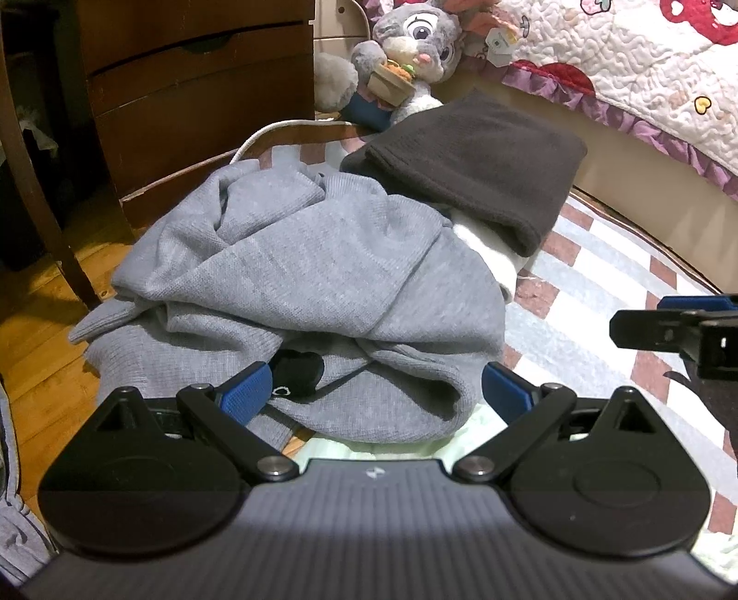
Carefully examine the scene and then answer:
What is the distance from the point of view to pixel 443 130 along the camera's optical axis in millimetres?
492

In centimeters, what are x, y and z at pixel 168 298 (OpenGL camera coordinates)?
(-15.3, -0.7, -22.7)

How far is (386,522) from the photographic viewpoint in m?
0.047

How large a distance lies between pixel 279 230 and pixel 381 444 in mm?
194

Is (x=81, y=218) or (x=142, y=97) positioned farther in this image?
(x=81, y=218)

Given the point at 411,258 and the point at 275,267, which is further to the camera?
the point at 411,258

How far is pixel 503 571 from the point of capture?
34 millimetres

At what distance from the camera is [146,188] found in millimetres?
424

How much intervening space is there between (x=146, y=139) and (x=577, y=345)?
64.2 cm

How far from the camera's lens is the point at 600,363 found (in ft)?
1.131

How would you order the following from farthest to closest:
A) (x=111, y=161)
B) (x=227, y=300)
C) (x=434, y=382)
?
1. (x=111, y=161)
2. (x=434, y=382)
3. (x=227, y=300)

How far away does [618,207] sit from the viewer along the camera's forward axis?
593mm

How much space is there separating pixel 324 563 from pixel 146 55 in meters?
0.529

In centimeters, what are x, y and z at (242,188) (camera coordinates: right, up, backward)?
(-13.0, 10.2, -32.1)

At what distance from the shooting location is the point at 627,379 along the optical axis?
0.329m

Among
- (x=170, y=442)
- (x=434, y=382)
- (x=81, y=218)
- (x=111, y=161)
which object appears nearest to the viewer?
(x=170, y=442)

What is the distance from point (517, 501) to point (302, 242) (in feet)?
0.845

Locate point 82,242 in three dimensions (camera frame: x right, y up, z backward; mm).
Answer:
(-508, 82, -442)

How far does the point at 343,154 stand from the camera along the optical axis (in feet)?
1.976

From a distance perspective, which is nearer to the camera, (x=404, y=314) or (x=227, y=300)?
(x=227, y=300)

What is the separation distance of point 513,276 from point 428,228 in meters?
0.112

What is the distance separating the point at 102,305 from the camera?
0.264 meters

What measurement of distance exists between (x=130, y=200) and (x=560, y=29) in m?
0.851
